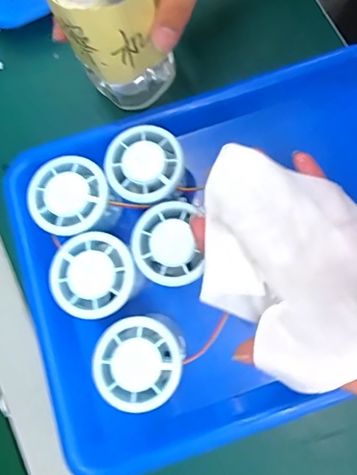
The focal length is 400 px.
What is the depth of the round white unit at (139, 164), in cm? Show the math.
Edges: (103, 164), (184, 164)
True size ~ 6.1 cm
Apparent size = 184 - 103 = 81 px
Depth = focal length * true size / apparent size = 400 * 6.1 / 81 = 30.1 cm
